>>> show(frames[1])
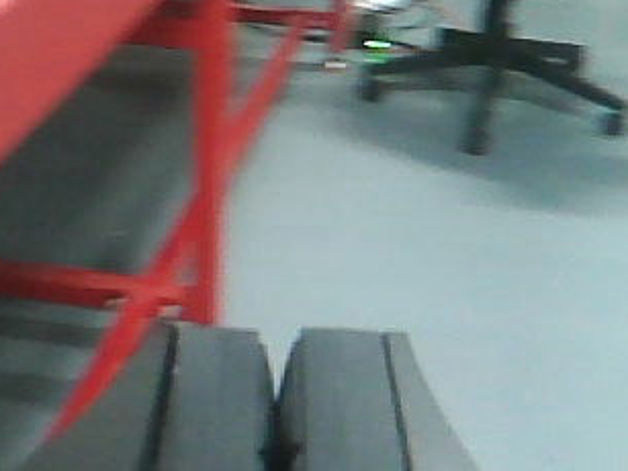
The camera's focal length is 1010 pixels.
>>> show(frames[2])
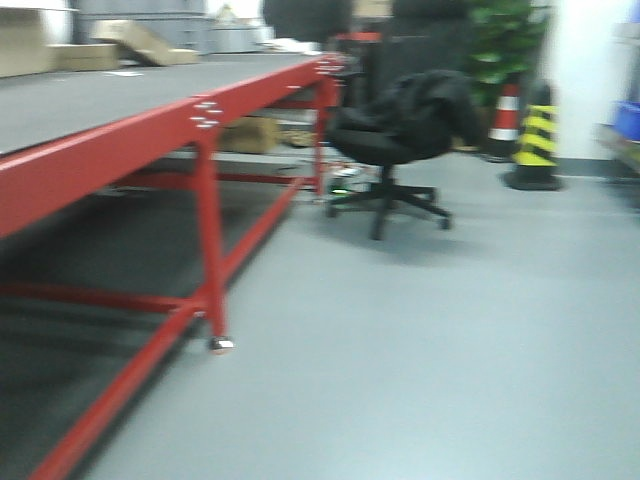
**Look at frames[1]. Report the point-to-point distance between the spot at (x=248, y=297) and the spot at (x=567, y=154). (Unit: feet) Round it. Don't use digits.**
Three feet

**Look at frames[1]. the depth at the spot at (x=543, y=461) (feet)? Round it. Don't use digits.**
Four feet

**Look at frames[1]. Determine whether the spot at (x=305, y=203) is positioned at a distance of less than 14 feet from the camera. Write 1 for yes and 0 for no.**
1

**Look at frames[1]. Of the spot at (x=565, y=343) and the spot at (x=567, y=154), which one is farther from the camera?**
The spot at (x=567, y=154)

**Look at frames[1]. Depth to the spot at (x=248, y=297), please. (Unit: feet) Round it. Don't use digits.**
Five feet

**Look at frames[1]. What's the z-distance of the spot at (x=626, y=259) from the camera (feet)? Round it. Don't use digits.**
Six feet

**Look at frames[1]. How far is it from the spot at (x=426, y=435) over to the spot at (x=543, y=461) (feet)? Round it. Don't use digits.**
Four feet

